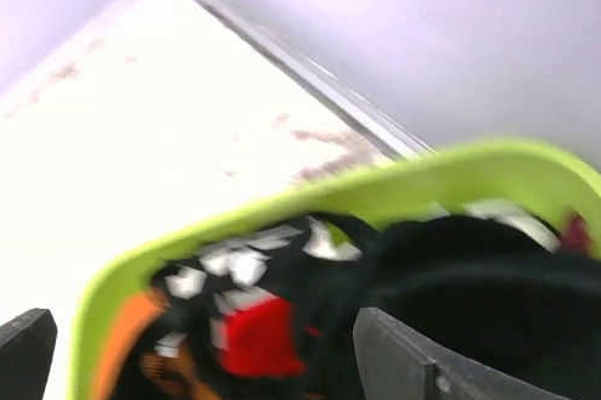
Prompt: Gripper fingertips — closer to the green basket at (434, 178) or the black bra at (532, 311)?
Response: the black bra

